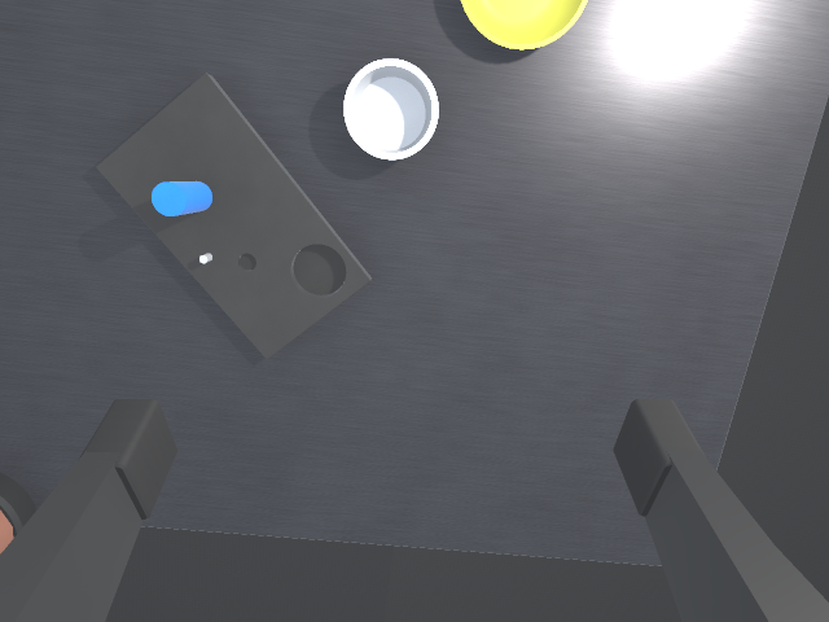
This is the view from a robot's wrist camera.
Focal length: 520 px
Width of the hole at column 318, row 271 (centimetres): 3.7 cm
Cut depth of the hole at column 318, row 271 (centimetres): 1.0 cm
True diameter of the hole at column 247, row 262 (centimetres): 1.2 cm
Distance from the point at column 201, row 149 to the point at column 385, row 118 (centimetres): 11.9 cm
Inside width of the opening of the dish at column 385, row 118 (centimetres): 5.0 cm
